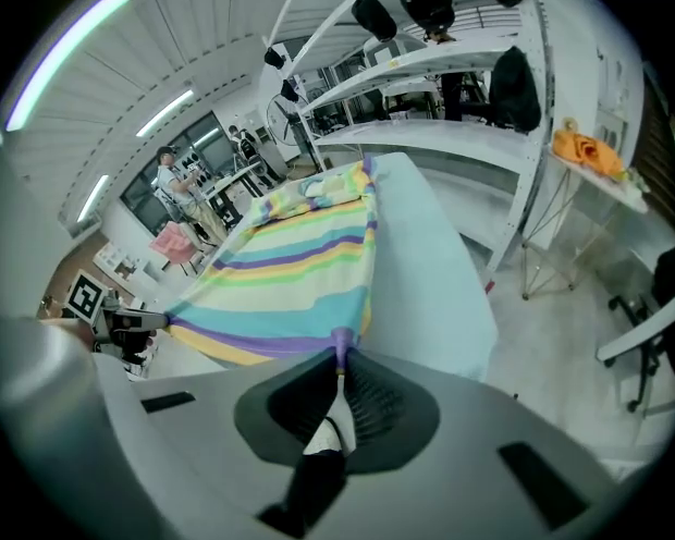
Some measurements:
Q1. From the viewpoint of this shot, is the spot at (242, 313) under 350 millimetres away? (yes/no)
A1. yes

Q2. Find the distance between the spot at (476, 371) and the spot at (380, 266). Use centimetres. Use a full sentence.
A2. As the crow flies, the spot at (476, 371) to the spot at (380, 266) is 16.2 centimetres.

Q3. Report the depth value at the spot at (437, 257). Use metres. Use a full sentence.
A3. The spot at (437, 257) is at a depth of 0.194 metres.

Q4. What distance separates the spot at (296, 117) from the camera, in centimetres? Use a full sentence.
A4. The spot at (296, 117) is at a depth of 176.1 centimetres.

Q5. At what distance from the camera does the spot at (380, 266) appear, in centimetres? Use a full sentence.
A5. The spot at (380, 266) appears at a camera distance of 21.9 centimetres.

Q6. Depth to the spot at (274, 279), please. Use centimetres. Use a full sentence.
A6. Measured from the camera, the spot at (274, 279) is 26.7 centimetres away.

